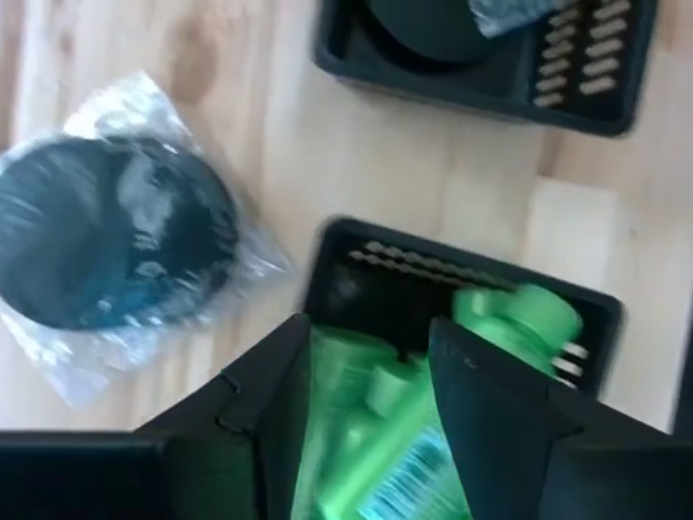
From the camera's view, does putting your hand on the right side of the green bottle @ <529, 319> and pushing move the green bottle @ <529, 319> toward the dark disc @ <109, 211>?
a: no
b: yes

b: yes

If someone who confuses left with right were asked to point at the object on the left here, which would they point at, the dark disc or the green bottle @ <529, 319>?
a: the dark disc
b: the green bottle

b: the green bottle

